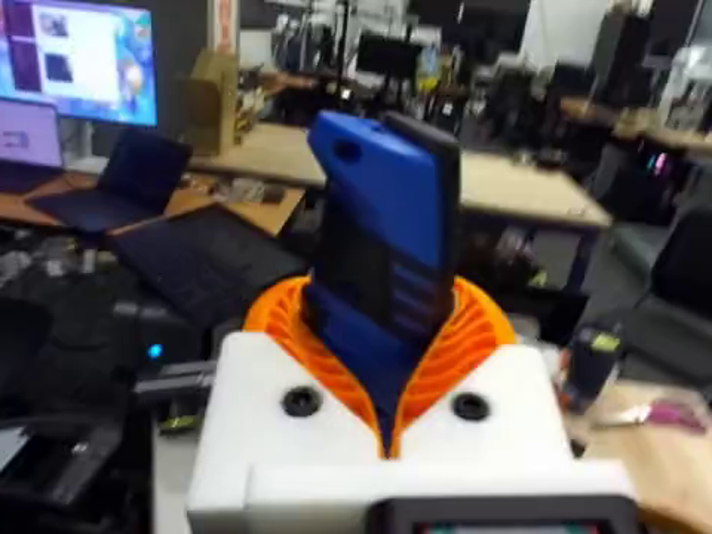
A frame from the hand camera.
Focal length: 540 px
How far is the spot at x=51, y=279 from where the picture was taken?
274.7 centimetres
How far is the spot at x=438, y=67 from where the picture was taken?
486.7 centimetres
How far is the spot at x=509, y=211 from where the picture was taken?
219.1 centimetres
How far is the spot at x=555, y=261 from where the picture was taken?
356.7 centimetres
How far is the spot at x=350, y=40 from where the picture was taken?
453.1 centimetres
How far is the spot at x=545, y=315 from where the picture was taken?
169.8 centimetres
